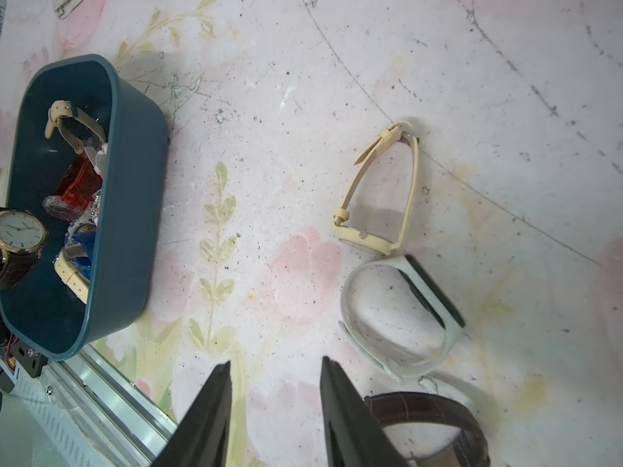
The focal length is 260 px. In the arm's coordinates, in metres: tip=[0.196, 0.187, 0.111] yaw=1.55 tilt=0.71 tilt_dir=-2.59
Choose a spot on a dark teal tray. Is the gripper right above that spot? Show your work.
Dark teal tray: pixel (47, 316)
Where the gripper would land: (334, 321)
Gap right in the image ≈ -0.272 m
Gap up in the image ≈ -0.014 m
Image right, in the arm's axes = (cos(yaw), sin(yaw)) = (cos(1.55), sin(1.55)) = (0.021, 1.000)
Image up, in the arm's axes = (-sin(yaw), cos(yaw)) = (-1.000, 0.021)
Move = gap right × image right + gap up × image up = -0.272 × (0.021, 1.000) + (-0.014) × (-1.000, 0.021) = (0.008, -0.272) m
New position = tip + move = (0.196, 0.187) + (0.008, -0.272) = (0.204, -0.085) m
Length of the move = √(0.008² + (-0.272)²) = 0.272 m
Lined up (within 0.02 m)? 0.272 ≥ 0.02, so no
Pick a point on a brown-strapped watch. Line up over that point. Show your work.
Brown-strapped watch: pixel (16, 230)
Where the gripper would land: (334, 321)
Gap right in the image ≈ -0.259 m
Gap up in the image ≈ 0.062 m
Image right, in the arm's axes = (cos(yaw), sin(yaw)) = (cos(1.55), sin(1.55)) = (0.021, 1.000)
Image up, in the arm's axes = (-sin(yaw), cos(yaw)) = (-1.000, 0.021)
Move = gap right × image right + gap up × image up = -0.259 × (0.021, 1.000) + 0.062 × (-1.000, 0.021) = (-0.067, -0.258) m
New position = tip + move = (0.196, 0.187) + (-0.067, -0.258) = (0.129, -0.071) m
Length of the move = √((-0.067)² + (-0.258)²) = 0.267 m
Lined up to begin with (within 0.02 m)? 0.267 ≥ 0.02, so no
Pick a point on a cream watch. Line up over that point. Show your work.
Cream watch: pixel (400, 132)
Where the gripper would land: (334, 321)
Gap right in the image ≈ 0.047 m
Gap up in the image ≈ 0.115 m
Image right, in the arm's axes = (cos(yaw), sin(yaw)) = (cos(1.55), sin(1.55)) = (0.021, 1.000)
Image up, in the arm's axes = (-sin(yaw), cos(yaw)) = (-1.000, 0.021)
Move = gap right × image right + gap up × image up = 0.047 × (0.021, 1.000) + 0.115 × (-1.000, 0.021) = (-0.114, 0.049) m
New position = tip + move = (0.196, 0.187) + (-0.114, 0.049) = (0.082, 0.236) m
Length of the move = √((-0.114)² + 0.049²) = 0.124 m
Lined up to begin with (within 0.02 m)? 0.124 ≥ 0.02, so no
